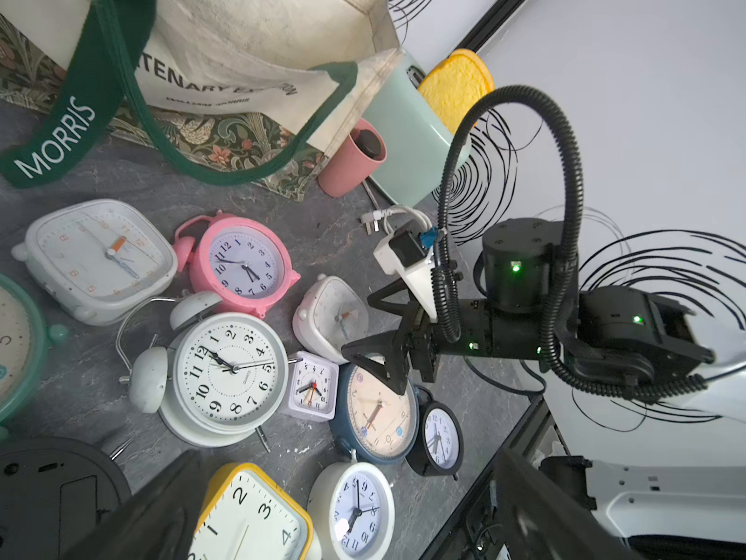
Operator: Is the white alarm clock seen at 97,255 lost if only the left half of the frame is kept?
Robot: no
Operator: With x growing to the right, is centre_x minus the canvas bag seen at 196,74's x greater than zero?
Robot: yes
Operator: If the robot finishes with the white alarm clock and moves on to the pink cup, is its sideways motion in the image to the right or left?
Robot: right
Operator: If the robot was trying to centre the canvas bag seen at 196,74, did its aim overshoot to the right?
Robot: yes
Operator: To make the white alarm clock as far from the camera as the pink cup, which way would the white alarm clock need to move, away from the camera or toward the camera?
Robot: away from the camera
